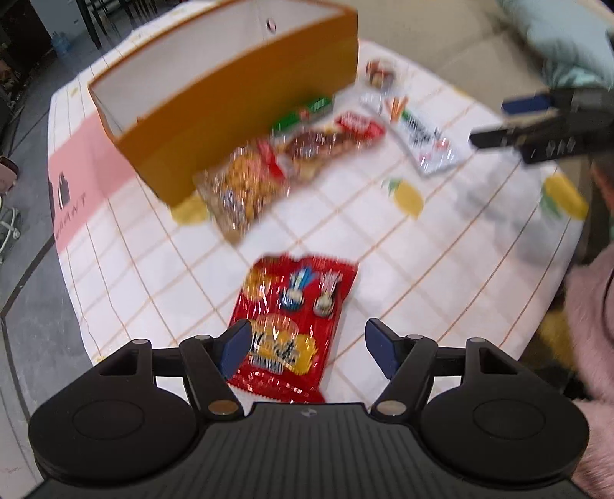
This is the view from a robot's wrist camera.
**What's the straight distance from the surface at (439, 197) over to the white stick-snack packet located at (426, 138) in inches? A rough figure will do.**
Roughly 3 in

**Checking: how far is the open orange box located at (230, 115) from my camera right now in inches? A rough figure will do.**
Roughly 10 in

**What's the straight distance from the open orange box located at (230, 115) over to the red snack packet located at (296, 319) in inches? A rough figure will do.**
Roughly 8 in

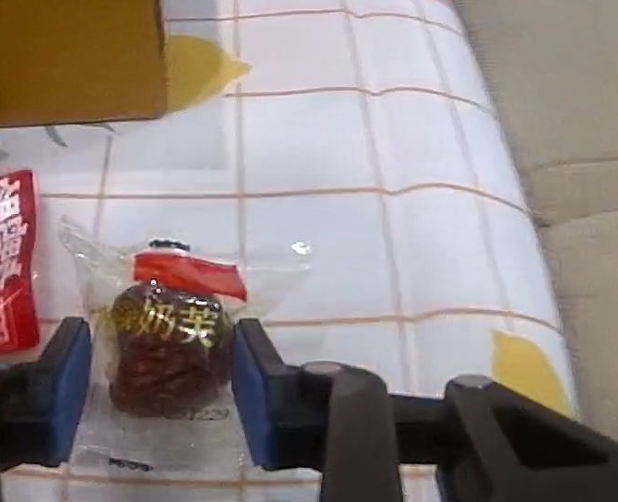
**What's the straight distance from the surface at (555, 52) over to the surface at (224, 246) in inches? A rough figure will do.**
Roughly 8 in

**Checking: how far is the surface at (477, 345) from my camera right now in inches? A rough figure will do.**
Roughly 8 in

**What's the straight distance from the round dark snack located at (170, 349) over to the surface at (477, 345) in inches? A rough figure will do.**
Roughly 4 in

